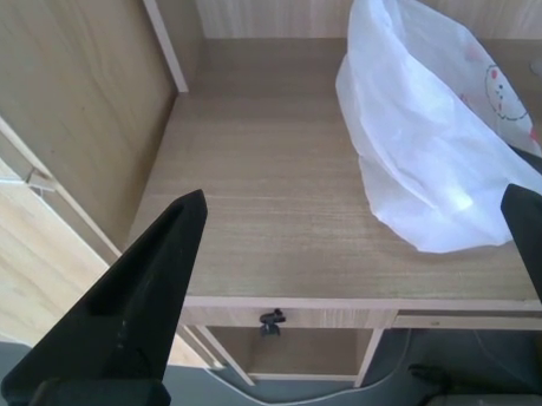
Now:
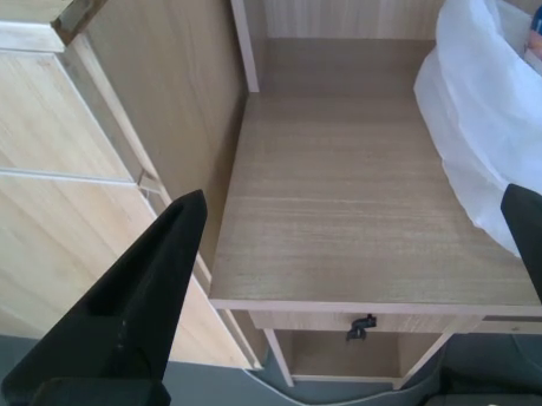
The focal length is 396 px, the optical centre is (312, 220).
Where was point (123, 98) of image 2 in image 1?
out of view
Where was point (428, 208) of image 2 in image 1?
[339, 204]
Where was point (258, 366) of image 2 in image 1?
[218, 365]
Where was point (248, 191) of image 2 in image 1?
[164, 189]
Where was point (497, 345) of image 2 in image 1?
[459, 342]
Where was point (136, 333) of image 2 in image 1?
on the gripper
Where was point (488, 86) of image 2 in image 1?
[386, 83]
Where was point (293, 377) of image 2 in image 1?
[250, 375]
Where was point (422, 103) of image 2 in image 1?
[341, 101]
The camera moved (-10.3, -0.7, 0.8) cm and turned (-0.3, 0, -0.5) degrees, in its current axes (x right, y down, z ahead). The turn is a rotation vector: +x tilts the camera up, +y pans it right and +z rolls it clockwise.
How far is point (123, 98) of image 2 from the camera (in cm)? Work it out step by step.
Same point in image 1: out of view, so can't triangulate
Estimated depth ≈ 29.6 cm
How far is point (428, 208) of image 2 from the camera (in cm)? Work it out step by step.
Same point in image 1: (339, 204)
Lens distortion: small
With the camera's turn undone = (339, 204) rotated by (0.3, 0, 0.5) degrees = (339, 202)
Shift in x = 339 - 428 = -89 px
Pixels from centre = 339 - 312 = 27 px
Depth = (focal length * move right - pixels from centre * move ahead) / shift = (396 * (-10.3) - 27 * 0.8) / (-89) = (-4078.8 - 21.6) / (-89) = -4100.4 / (-89) = 46.1 cm
